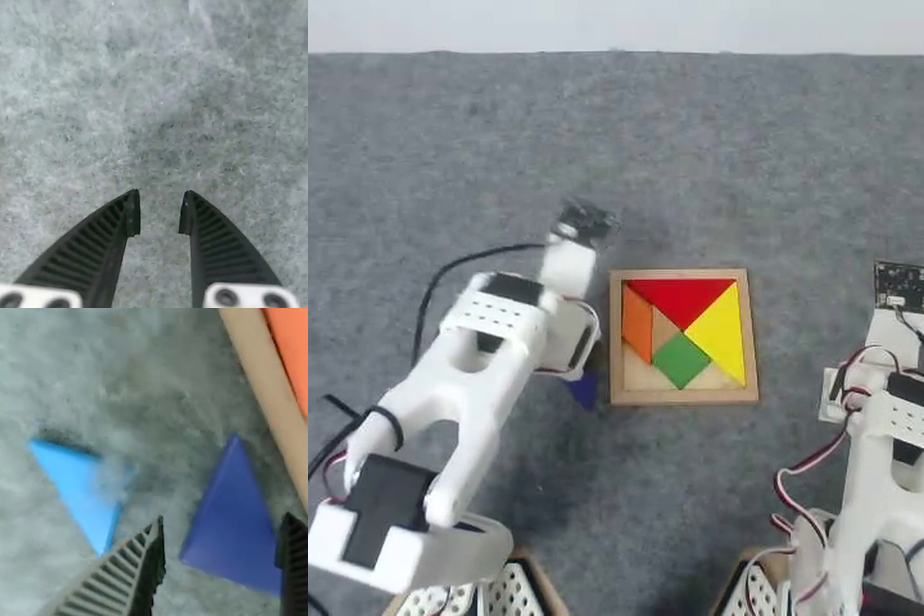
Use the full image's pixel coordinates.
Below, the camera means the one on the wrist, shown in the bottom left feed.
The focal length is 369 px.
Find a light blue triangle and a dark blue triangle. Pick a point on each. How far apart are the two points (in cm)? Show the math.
Light blue triangle: at (79, 493), depth ~ 12.3 cm
Dark blue triangle: at (235, 522), depth ~ 12.4 cm
Offset across the image ~ 5.3 cm
Depth offset = 12.4 - 12.3 = 0.1 cm
Distance = sqrt(offset across the image**2 + depth offset**2) = sqrt(5.3**2 + 0.1**2) = 5.3 cm
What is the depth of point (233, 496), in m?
0.122
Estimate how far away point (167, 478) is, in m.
0.130
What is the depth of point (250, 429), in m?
0.126
